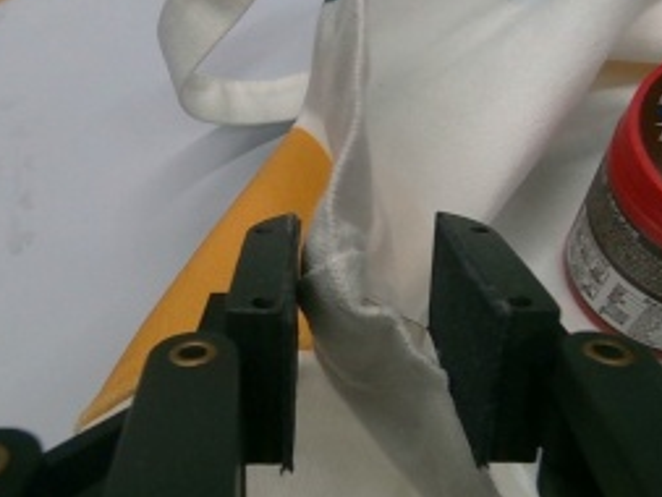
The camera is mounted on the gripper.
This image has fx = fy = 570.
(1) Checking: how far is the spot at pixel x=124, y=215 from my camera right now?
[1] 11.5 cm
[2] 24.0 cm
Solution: 2
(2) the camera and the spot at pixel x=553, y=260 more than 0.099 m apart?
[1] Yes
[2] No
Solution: 1
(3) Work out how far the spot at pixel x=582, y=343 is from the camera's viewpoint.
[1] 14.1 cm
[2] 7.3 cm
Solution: 2
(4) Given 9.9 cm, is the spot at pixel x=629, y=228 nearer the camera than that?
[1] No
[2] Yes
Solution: 1
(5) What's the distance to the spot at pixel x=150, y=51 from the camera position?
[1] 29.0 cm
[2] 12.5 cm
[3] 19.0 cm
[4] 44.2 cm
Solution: 1
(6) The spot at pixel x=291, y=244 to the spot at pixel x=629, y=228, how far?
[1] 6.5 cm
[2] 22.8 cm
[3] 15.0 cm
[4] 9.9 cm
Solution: 4
